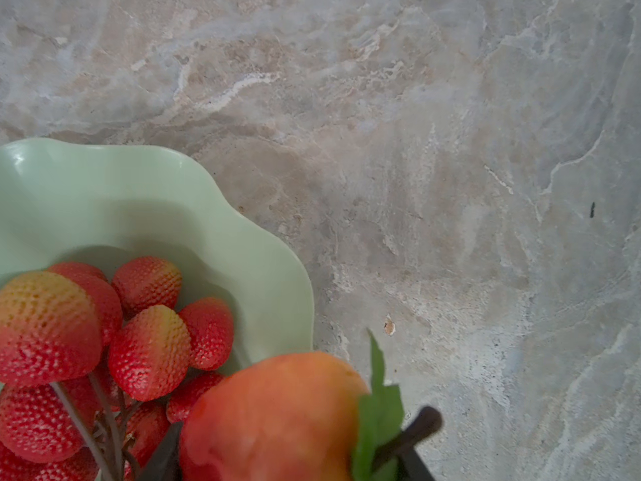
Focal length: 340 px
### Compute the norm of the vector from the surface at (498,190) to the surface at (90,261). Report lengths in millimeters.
274 millimeters

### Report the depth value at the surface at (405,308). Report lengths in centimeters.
23.0 centimeters

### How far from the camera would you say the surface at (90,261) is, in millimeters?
195 millimeters

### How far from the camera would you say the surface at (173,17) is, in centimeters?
23.3 centimeters

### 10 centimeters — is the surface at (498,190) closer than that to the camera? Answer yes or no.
no

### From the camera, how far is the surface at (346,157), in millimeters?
237 millimeters

